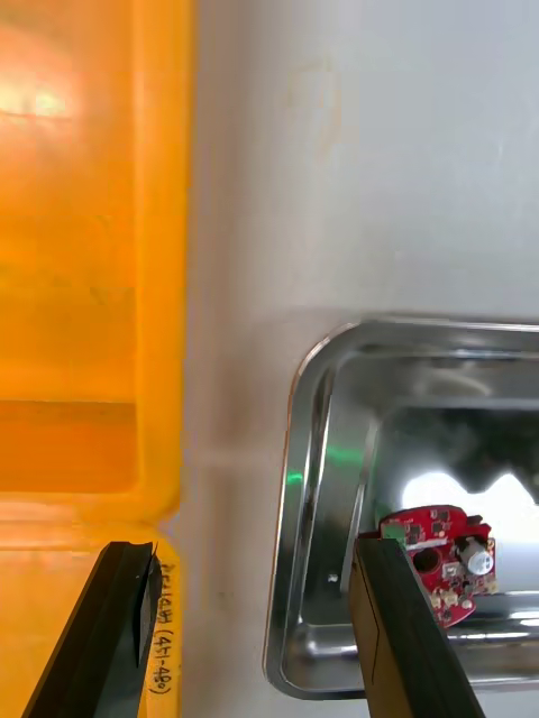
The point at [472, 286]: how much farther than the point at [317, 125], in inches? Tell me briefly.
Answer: About 1.2 in further away.
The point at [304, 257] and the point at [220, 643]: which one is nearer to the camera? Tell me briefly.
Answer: Going with the point at [304, 257].
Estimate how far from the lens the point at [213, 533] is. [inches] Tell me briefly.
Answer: Estimated at 10.5 in.
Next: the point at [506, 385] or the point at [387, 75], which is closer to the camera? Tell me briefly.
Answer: The point at [387, 75] is closer.
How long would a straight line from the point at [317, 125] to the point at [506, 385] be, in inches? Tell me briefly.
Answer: About 6.8 in, straight-line.
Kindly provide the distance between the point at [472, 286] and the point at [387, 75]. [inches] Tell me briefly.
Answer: I'd say 4.2 in.
